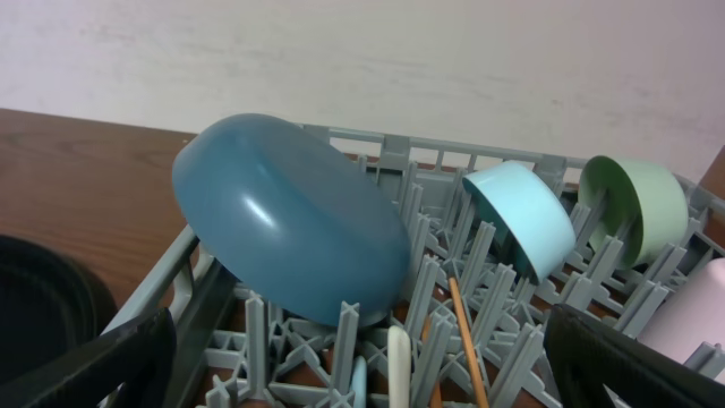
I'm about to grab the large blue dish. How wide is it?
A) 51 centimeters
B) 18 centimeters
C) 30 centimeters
B)
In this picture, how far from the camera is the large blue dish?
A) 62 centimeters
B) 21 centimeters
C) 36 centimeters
B)
